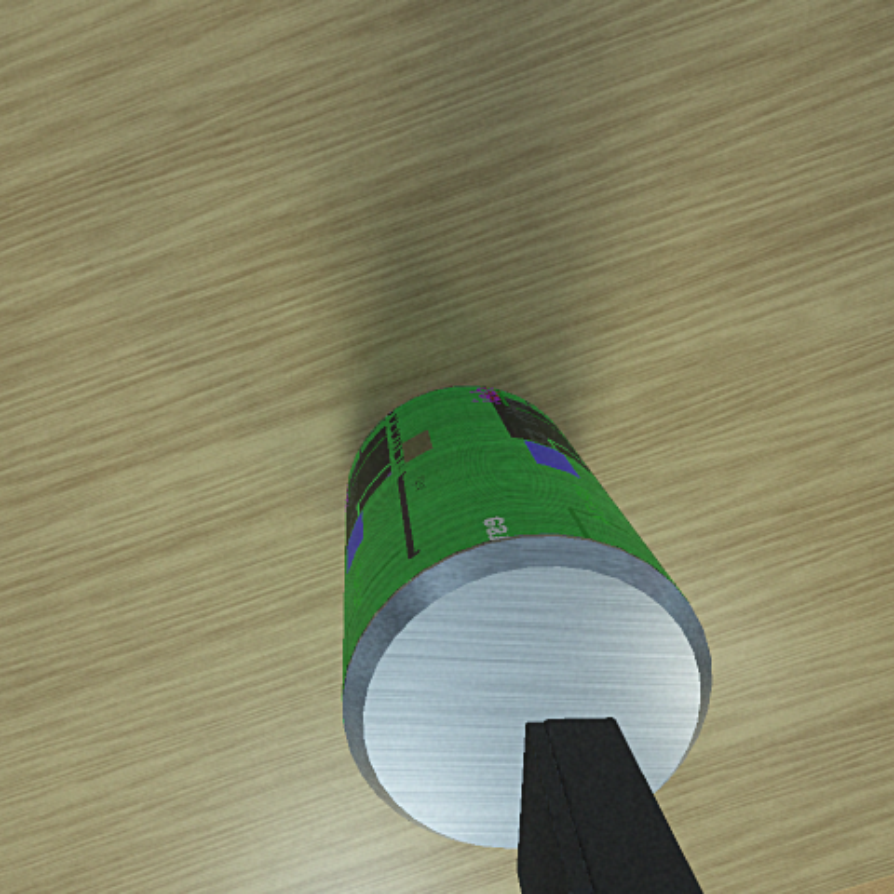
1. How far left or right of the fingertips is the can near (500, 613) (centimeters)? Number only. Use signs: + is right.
+3.7
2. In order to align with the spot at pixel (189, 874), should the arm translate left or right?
left
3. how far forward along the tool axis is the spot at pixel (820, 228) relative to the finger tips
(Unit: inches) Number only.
6.5
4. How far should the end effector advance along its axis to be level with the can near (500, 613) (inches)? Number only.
2.1
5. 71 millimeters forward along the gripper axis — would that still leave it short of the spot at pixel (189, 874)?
Yes.
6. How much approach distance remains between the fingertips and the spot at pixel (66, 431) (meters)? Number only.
0.159
